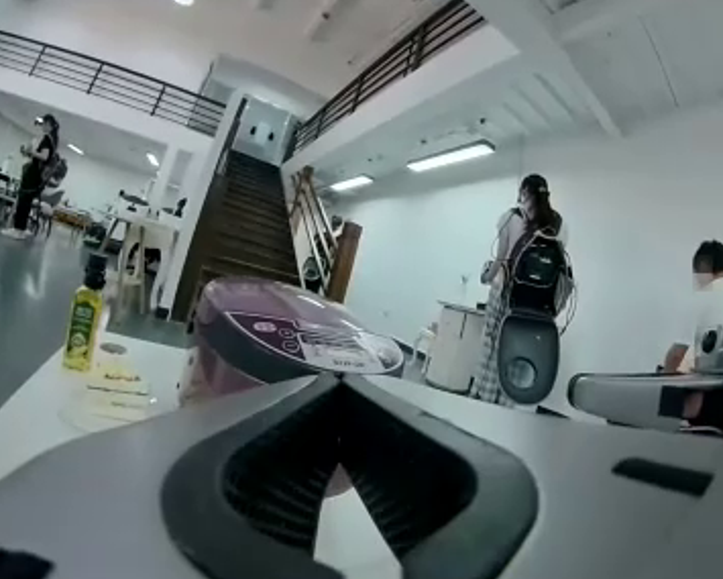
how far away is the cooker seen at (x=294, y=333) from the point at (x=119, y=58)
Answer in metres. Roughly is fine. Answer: Around 7.8 m.
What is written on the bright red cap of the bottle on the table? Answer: The bottle's cap is black, not red.
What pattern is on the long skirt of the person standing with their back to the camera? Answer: Plaid
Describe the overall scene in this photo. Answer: A robot gripper's dark jaws fill the foreground, with a rice cooker and a bottle of yellow liquid on a white table just beyond. Behind them is a bright, white-walled room with a staircase leading to an upper level with railings. A few people are around the room, some wearing backpacks.
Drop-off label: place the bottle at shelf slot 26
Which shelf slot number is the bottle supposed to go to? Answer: Slot 26
